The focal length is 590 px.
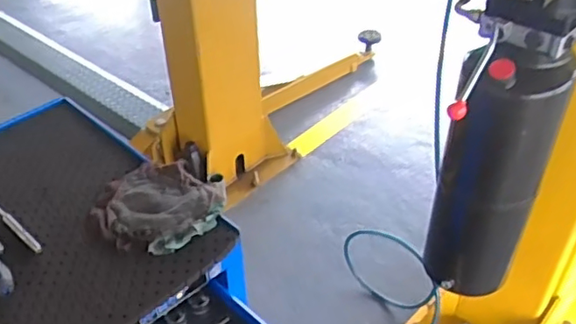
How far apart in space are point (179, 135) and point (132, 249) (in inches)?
55.62

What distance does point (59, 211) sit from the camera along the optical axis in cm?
77.9

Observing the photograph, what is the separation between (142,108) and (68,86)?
410mm

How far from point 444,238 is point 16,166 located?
2.740 feet

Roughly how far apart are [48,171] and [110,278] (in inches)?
9.68

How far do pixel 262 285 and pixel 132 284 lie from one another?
120.0 cm

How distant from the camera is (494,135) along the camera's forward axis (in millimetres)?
1061

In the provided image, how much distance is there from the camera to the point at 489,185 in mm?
1133

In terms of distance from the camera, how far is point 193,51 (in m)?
1.844

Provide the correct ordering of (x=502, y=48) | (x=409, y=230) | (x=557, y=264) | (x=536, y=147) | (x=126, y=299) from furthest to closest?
(x=409, y=230) > (x=557, y=264) > (x=536, y=147) > (x=502, y=48) > (x=126, y=299)

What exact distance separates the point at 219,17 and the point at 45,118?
3.175ft

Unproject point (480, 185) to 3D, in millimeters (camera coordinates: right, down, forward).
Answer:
(356, 44, 1143)

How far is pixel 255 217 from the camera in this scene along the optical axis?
1.904m

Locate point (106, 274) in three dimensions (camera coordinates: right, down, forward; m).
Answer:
(-0.218, 0.135, 0.694)

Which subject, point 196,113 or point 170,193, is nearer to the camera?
point 170,193

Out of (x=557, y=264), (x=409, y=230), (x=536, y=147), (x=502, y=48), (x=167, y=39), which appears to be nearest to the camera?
(x=502, y=48)

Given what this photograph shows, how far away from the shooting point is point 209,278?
29.02 inches

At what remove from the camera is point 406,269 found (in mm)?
1819

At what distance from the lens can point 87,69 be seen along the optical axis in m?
2.699

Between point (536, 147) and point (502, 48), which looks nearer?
point (502, 48)

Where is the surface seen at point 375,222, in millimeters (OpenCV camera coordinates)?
(307, 215, 2118)

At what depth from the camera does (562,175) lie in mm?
1241

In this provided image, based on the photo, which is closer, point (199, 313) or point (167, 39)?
point (199, 313)
